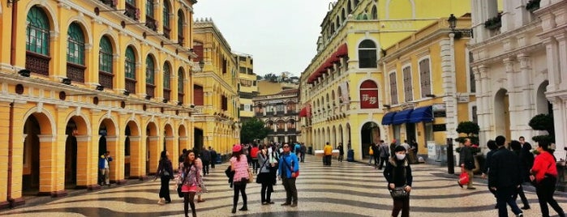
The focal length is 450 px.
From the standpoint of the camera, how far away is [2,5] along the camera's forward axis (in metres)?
13.1

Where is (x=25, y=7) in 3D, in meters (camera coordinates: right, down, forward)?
(-7.94, -3.11, 13.93)

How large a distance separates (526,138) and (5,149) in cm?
1693

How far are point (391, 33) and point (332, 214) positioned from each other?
26.6 meters

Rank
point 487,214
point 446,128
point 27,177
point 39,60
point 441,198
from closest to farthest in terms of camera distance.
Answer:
point 487,214 < point 441,198 < point 39,60 < point 27,177 < point 446,128

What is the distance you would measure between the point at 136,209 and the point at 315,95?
41.7 meters

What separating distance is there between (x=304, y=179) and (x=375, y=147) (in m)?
8.36

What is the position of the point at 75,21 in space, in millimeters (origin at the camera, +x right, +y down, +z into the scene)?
(-7726, -3244, 16844)

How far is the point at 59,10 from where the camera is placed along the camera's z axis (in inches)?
621

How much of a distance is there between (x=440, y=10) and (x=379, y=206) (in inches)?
1044

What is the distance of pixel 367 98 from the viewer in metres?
34.3

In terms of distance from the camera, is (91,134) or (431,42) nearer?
(91,134)

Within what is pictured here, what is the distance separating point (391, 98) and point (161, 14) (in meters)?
16.9

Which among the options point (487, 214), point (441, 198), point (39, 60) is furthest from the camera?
point (39, 60)

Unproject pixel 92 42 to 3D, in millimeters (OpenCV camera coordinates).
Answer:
(-7467, -2590, 17734)

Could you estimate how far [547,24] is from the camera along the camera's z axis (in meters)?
14.3

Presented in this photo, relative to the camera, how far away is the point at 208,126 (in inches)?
1451

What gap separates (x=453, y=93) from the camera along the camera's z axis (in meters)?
24.6

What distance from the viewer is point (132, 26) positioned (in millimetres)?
20688

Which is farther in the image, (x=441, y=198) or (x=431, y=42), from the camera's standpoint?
(x=431, y=42)

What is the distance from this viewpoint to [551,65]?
559 inches

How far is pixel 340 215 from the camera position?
970 centimetres

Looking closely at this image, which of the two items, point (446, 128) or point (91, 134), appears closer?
point (91, 134)
